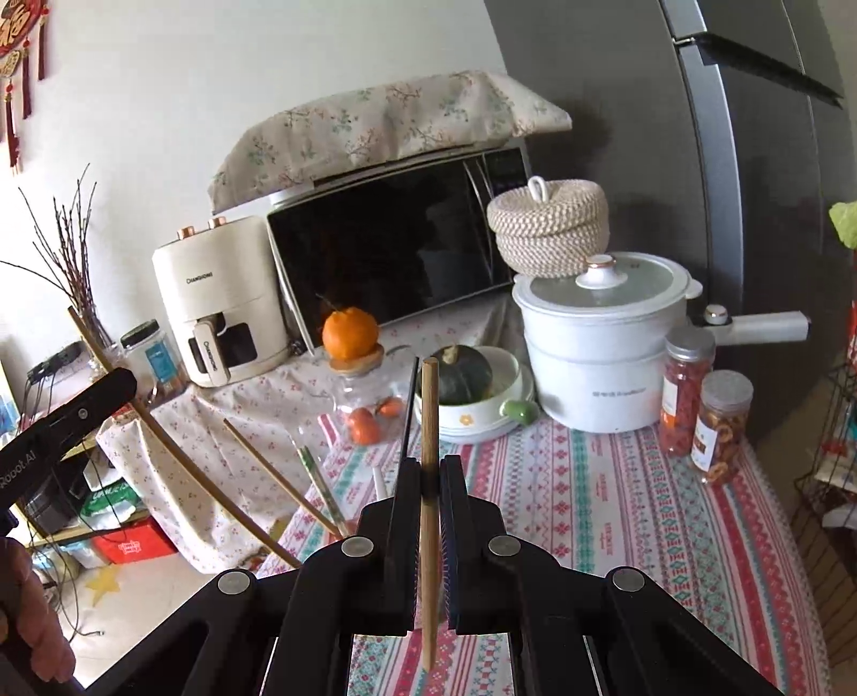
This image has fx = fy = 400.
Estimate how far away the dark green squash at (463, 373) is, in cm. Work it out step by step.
Real size ~ 8.4 cm
Endpoints: (459, 344), (467, 403)
Size in the image = sqrt((467 - 459)**2 + (403 - 344)**2) = 60 px
Distance = focal length * real size / size in the image = 400 * 8.4 / 60 = 56.0 cm
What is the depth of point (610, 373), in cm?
42.1
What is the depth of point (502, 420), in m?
0.508
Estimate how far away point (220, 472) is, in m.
0.721
